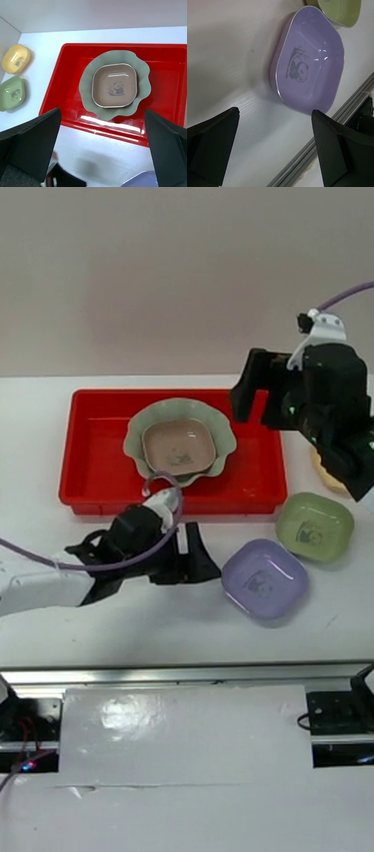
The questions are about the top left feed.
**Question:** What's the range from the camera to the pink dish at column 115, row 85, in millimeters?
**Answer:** 509 millimeters

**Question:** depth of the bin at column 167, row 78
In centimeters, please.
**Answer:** 45.9 centimeters

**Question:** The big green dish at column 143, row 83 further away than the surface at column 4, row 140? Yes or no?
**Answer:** yes

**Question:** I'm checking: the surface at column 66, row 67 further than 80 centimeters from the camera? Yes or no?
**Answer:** no

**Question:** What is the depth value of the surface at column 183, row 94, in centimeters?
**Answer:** 36.0 centimeters

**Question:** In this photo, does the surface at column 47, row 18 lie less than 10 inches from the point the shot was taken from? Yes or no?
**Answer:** no

